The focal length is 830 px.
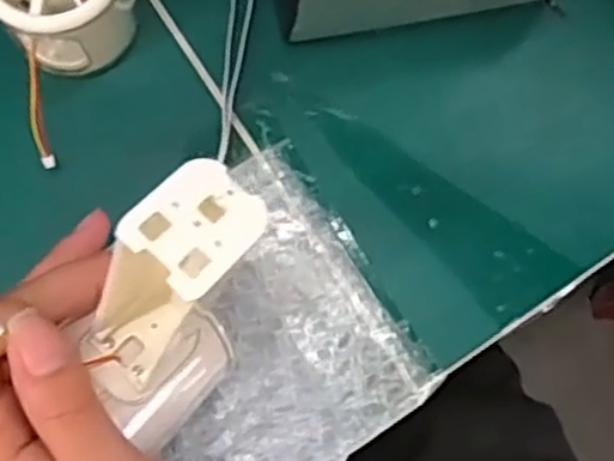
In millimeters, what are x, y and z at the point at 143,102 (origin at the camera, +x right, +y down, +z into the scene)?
(-73, -57, 361)

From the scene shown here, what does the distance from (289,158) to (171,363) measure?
0.11 metres

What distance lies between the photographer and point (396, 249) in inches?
14.09

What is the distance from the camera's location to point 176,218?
0.661 feet

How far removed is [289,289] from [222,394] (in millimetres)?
51

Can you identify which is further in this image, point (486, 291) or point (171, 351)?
point (486, 291)

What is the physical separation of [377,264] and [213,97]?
0.333ft

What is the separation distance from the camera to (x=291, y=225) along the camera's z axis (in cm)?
35.5

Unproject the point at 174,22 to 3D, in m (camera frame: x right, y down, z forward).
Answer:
(-0.060, -0.094, 0.366)

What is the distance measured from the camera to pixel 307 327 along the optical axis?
348 mm

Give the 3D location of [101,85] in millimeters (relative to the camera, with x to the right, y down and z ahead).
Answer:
(-92, -64, 360)

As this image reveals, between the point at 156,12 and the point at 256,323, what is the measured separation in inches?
5.75

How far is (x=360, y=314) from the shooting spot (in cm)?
35.2

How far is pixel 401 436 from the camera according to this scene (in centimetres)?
52.3

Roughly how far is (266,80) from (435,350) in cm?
13.5

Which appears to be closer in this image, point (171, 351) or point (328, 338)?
point (171, 351)

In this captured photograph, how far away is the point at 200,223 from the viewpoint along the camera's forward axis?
0.20 m

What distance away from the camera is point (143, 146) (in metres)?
0.36

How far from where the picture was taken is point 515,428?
0.52m

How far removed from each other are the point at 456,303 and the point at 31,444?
0.592 feet

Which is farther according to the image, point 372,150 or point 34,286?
point 372,150
